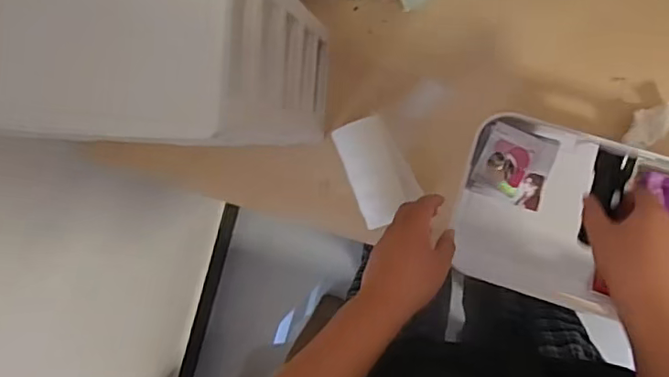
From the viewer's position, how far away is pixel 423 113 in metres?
0.621

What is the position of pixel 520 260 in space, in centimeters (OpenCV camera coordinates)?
(21.6, 8.2, 62.7)

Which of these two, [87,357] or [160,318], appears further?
[160,318]

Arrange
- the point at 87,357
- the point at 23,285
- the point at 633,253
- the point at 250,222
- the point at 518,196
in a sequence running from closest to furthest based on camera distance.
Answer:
the point at 633,253 < the point at 518,196 < the point at 23,285 < the point at 87,357 < the point at 250,222

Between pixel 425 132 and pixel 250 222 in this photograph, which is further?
pixel 250 222

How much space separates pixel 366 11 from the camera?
654 mm

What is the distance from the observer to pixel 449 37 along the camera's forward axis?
637 mm

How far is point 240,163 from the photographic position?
1.374 m

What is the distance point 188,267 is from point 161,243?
0.166 m

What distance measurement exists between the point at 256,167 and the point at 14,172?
72.8cm

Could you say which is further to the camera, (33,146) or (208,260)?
(208,260)

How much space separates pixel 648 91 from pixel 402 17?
0.301m

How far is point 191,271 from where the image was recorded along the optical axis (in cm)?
126.4

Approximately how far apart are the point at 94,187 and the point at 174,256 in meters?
0.342

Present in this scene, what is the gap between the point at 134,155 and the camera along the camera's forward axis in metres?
0.901

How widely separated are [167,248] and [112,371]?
0.241 metres

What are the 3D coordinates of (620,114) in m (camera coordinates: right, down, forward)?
(0.329, -0.085, 0.597)

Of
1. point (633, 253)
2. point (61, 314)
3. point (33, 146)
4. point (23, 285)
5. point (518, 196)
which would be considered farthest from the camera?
point (61, 314)

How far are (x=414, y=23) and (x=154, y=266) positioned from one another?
71.8 cm

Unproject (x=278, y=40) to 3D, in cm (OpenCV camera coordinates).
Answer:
(-4.9, -13.5, 49.7)

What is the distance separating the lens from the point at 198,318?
1371 millimetres

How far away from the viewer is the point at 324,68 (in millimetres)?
657

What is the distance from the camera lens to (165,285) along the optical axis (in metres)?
1.174
